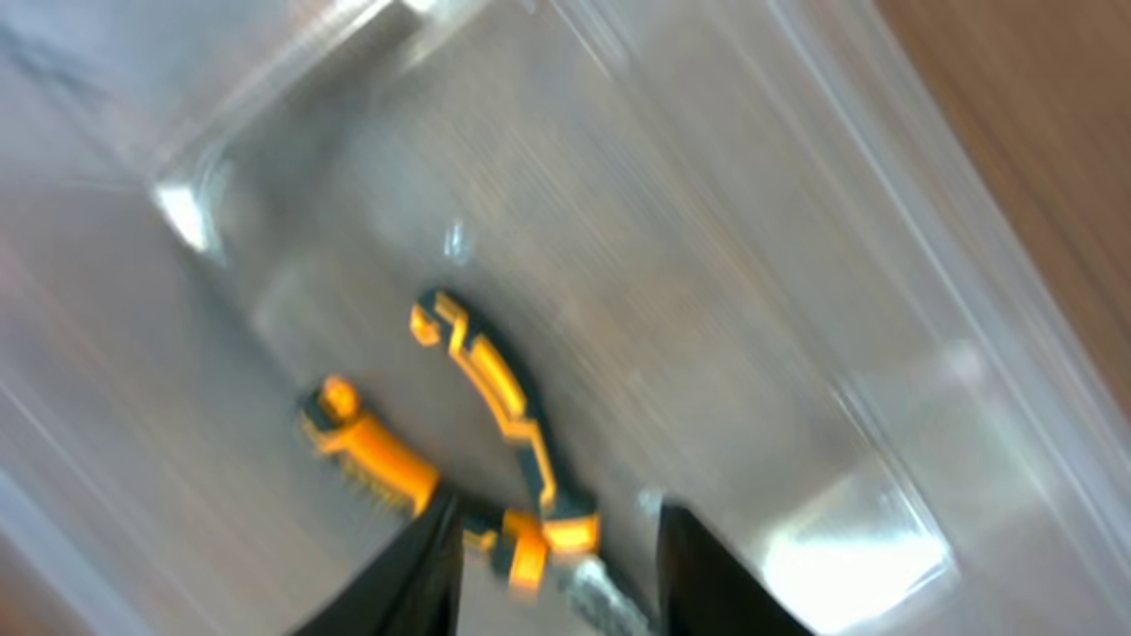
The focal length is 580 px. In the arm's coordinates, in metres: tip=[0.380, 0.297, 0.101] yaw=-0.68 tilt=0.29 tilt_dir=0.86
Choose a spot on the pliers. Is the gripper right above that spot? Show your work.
Pliers: pixel (539, 541)
Spot straight below the gripper: (558, 366)
Offset right in the image ≈ -0.006 m
Offset up in the image ≈ -0.059 m
Image right, in the arm's axes = (cos(yaw), sin(yaw)) = (cos(-0.68), sin(-0.68)) = (0.778, -0.629)
Image up, in the arm's axes = (-sin(yaw), cos(yaw)) = (0.629, 0.778)
Move = offset right × image right + offset up × image up = -0.006 × (0.778, -0.629) + (-0.059) × (0.629, 0.778) = (-0.042, -0.042) m
Target = tip + move = (0.380, 0.297) + (-0.042, -0.042) = (0.338, 0.255) m
Distance to move = √((-0.042)² + (-0.042)²) = 0.059 m
Lined up (within 0.02 m)? 0.059 ≥ 0.02, so no
